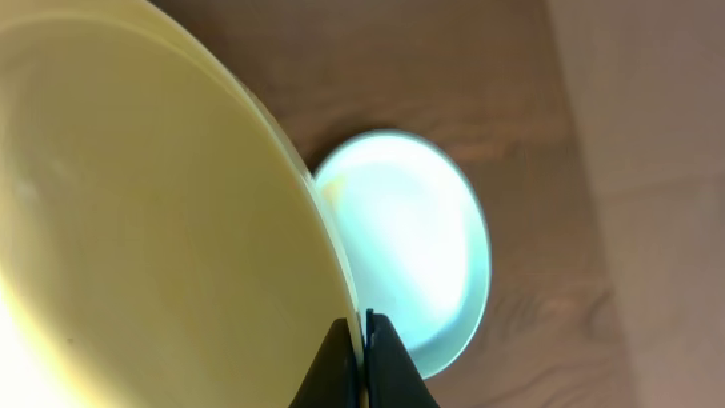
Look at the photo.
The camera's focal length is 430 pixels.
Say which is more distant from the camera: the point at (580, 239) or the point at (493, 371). point at (580, 239)
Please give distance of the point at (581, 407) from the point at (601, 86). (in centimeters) 39.0
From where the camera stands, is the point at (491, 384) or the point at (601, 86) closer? point at (491, 384)
